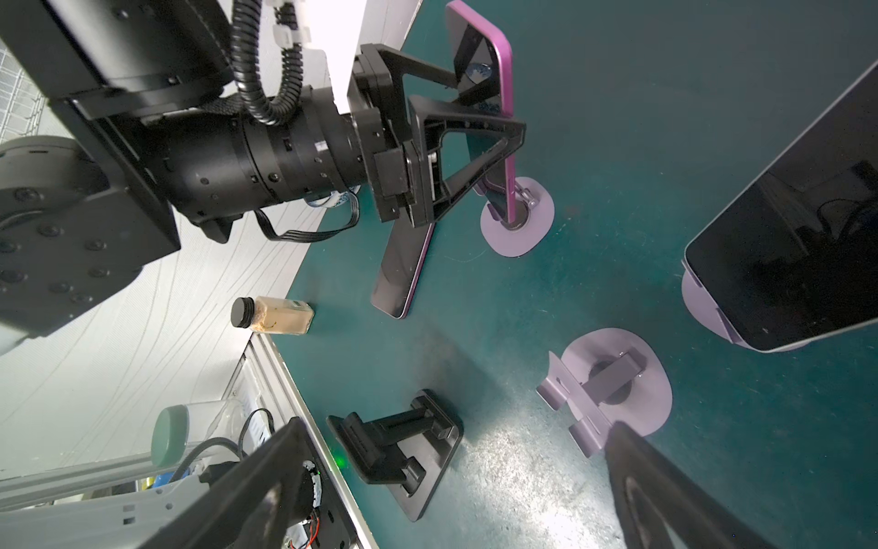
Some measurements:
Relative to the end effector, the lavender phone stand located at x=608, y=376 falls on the right.
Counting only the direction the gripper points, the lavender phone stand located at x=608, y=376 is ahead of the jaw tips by 4.6 inches.
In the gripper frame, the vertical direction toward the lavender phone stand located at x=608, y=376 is down.
